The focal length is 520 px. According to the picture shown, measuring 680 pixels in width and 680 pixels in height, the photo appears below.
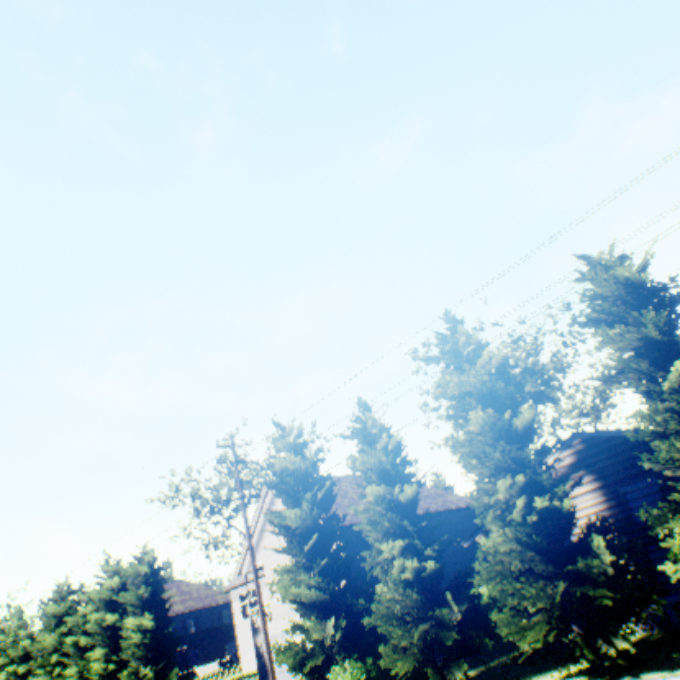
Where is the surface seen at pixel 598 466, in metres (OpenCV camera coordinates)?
(9.36, 4.59, 19.26)

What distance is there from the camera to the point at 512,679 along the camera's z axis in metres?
18.1

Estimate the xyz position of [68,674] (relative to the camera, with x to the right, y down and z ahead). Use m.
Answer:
(-20.35, 25.05, 40.27)

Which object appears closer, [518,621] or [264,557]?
[518,621]

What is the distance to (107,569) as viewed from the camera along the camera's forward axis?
3996 cm

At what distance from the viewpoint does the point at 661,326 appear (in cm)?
1450

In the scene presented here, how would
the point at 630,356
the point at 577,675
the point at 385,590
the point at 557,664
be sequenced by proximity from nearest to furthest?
the point at 630,356
the point at 577,675
the point at 557,664
the point at 385,590

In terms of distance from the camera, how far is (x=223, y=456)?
189ft

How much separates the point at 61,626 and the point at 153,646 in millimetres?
17707

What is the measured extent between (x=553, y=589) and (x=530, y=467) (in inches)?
136

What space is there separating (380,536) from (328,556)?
4.59 m

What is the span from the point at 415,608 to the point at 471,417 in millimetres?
7727

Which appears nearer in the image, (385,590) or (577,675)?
(577,675)

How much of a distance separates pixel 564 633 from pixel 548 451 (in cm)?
578

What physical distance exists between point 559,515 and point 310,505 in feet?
38.0

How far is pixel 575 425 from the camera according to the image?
66744mm

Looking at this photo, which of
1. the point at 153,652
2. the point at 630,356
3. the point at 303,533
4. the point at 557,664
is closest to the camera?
the point at 630,356

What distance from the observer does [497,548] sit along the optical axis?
52.9ft

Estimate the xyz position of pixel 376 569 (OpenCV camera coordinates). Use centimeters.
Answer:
(132, 846, 1969)

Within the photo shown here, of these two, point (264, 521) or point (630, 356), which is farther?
point (264, 521)

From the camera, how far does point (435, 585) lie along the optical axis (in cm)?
1951

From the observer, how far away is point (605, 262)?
1589cm

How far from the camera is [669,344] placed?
14688 millimetres
